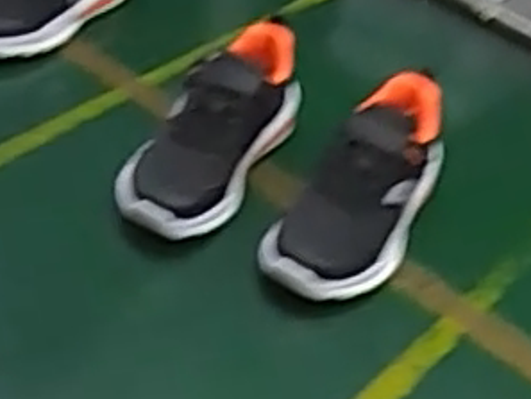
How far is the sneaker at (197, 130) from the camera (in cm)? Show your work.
Edges: (291, 29), (147, 231)
Real size across the line of sight ~ 20.2 cm
Apparent size = sqrt((291 - 147)**2 + (231 - 29)**2) = 248 px
Focal length ~ 1080 px
Depth = focal length * real size / apparent size = 1080 * 20.2 / 248 = 88.0 cm
